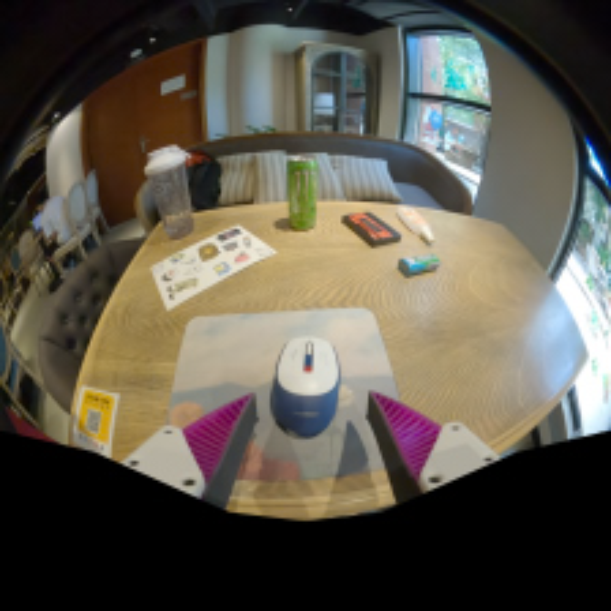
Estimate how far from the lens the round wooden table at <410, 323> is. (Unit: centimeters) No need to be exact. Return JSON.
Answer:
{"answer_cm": 31}
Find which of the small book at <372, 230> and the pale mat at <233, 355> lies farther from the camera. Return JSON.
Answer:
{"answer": "small book"}
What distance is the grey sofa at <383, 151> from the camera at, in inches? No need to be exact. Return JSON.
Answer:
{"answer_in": 47}
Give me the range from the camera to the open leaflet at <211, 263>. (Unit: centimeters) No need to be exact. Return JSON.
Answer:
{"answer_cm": 40}
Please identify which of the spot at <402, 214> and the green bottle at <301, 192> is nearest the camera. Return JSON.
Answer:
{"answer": "green bottle at <301, 192>"}
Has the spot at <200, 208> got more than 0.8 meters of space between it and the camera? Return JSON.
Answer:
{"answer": true}
